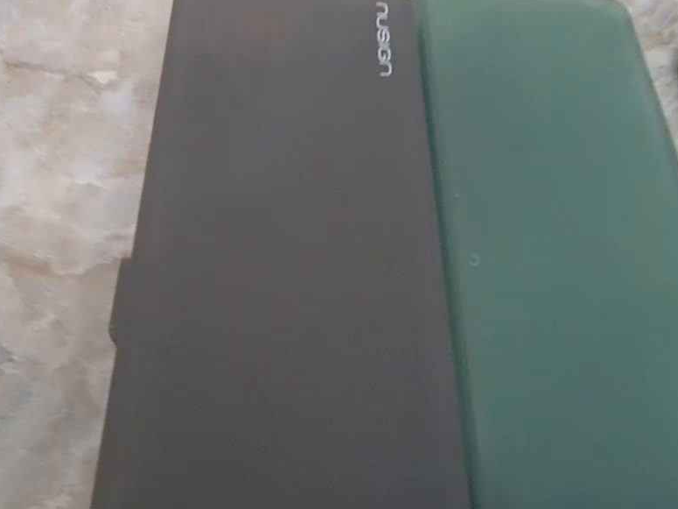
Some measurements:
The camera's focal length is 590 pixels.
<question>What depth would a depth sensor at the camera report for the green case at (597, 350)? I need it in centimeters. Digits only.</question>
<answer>13.7</answer>
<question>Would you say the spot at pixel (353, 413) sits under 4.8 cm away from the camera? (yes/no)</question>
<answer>no</answer>
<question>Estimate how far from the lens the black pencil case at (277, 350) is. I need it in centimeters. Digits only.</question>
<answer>12.0</answer>
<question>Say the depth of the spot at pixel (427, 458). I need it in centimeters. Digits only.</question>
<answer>11.4</answer>
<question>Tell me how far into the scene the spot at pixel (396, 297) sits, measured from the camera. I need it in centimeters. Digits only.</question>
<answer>13.4</answer>
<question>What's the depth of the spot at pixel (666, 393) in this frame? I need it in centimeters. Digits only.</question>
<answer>13.4</answer>
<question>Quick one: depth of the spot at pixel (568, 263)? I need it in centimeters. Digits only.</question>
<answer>14.9</answer>
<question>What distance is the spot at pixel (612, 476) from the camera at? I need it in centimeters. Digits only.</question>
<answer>12.1</answer>
